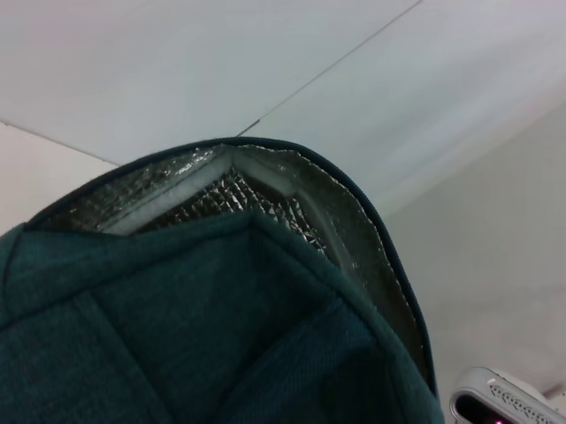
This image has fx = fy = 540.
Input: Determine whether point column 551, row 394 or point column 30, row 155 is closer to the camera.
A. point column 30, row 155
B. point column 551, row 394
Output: A
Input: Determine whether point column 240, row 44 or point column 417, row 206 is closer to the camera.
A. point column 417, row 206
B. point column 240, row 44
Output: B
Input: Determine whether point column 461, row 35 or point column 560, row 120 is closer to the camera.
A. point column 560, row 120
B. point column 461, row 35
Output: B
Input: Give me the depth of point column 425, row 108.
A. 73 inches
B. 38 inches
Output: B
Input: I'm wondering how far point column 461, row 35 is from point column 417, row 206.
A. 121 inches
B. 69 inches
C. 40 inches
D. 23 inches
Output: C
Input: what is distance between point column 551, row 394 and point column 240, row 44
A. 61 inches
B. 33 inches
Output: A
